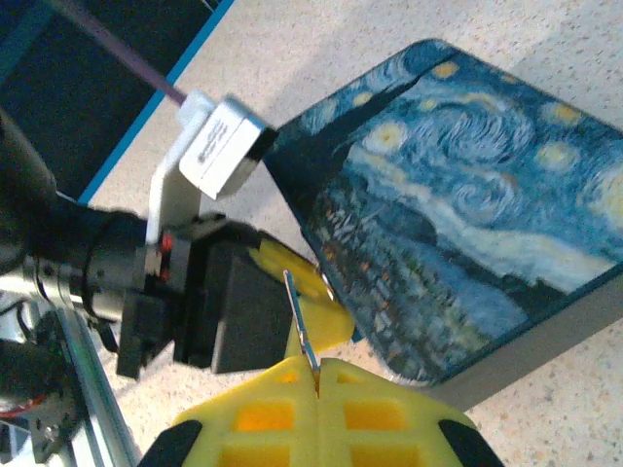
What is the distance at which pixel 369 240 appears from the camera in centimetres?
16.5

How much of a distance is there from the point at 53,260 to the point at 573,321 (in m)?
0.23

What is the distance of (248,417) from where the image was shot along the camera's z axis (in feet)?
0.23

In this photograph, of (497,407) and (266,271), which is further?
(497,407)

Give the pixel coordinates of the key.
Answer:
(301, 321)

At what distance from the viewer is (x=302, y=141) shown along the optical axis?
22.1 cm

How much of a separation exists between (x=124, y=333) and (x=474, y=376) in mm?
141

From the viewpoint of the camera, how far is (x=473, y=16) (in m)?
0.32

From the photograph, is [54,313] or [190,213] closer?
[190,213]

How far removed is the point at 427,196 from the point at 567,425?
0.416ft

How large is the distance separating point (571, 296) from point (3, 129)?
0.21 metres

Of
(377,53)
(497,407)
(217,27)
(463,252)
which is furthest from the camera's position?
(217,27)

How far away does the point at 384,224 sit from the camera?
0.17 m

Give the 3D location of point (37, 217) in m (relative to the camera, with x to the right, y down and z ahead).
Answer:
(-0.126, -0.009, 0.172)

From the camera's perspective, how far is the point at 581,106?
0.24 m

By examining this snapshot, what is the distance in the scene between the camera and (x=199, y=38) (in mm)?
690

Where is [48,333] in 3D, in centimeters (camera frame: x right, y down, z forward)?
(-33.3, 12.1, 47.5)

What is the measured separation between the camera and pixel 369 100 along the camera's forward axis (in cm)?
21.9
